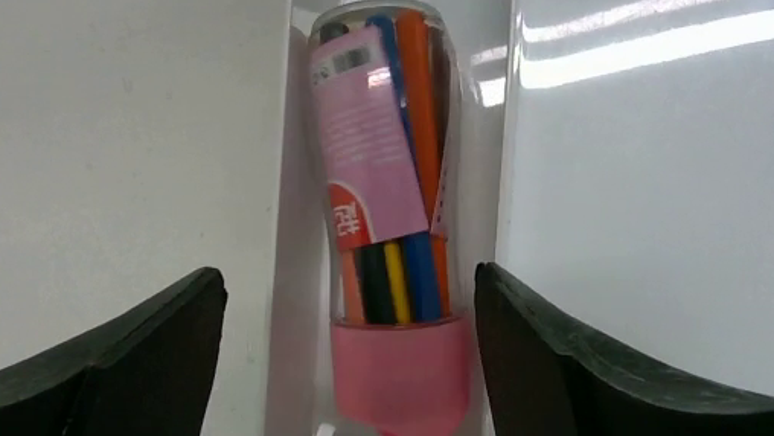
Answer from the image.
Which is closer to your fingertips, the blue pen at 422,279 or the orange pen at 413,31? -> The blue pen
